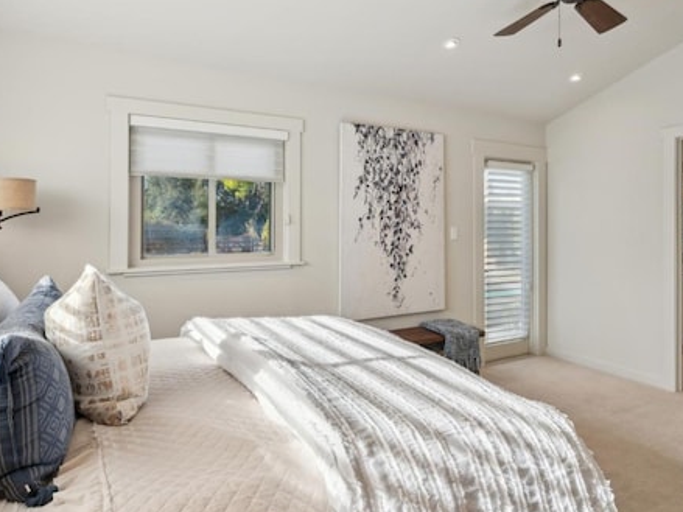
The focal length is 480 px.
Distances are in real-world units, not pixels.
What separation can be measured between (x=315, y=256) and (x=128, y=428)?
2.46 meters

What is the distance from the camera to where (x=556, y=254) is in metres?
4.69

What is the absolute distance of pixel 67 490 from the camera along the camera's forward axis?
3.50 ft

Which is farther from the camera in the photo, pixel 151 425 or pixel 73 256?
pixel 73 256

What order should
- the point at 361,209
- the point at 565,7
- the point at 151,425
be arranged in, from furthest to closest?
the point at 361,209 > the point at 565,7 > the point at 151,425

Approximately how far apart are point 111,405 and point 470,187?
3.64 m

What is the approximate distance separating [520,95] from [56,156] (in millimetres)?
3573

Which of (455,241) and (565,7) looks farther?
(455,241)

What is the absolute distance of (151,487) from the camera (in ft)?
3.41

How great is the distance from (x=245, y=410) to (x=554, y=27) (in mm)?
3219

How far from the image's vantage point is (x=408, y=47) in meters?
3.29

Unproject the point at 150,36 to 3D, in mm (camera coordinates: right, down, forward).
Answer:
(-1155, -1338, 2958)

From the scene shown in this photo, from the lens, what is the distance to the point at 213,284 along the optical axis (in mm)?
3417

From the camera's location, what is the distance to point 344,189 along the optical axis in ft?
12.2

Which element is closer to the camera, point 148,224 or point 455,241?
point 148,224

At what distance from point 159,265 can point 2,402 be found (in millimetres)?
2349

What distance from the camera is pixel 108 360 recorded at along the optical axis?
1367 mm

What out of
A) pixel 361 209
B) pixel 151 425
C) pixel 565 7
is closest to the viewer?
pixel 151 425

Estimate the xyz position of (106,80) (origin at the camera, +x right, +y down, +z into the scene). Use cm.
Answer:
(-145, -110, 305)

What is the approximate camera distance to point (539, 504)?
1238 mm

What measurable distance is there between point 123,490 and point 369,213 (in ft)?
9.83

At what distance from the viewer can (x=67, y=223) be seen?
300cm

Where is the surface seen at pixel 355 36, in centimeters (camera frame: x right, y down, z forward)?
(10, -146, 313)
